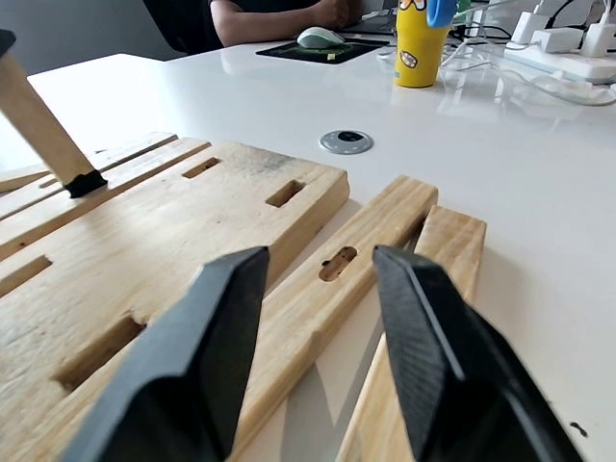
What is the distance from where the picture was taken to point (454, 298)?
0.07m

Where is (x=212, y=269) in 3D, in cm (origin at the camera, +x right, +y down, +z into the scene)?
(-2.6, 0.6, 7.7)

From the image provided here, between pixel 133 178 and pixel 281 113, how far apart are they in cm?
23.5

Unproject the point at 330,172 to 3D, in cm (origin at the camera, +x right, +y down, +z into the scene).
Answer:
(1.5, -5.6, 22.4)

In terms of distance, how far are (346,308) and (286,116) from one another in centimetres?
32.3

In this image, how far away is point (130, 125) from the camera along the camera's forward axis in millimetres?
388

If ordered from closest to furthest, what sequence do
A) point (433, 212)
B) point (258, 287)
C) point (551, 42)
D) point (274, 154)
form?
point (258, 287) < point (433, 212) < point (274, 154) < point (551, 42)

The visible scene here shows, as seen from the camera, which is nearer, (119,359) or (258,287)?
(258,287)

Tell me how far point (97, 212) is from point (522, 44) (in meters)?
0.76

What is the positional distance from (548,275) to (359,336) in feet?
0.40

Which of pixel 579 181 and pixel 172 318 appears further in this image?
pixel 579 181

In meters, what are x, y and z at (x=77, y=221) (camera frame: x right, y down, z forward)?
(-0.154, -0.016, 0.192)

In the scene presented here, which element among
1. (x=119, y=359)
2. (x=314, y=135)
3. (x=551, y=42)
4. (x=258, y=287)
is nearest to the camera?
(x=258, y=287)

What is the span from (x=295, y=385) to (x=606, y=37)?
0.72m

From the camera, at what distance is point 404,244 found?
0.19 metres

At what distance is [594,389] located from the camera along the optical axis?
125 millimetres

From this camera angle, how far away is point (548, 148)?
29.7 centimetres

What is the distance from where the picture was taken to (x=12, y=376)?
0.12 meters

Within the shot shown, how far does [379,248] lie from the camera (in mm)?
99

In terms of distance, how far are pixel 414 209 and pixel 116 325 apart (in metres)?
0.18

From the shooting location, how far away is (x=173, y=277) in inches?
5.98

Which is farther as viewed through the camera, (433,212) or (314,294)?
(433,212)

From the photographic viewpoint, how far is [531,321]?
15.3 centimetres
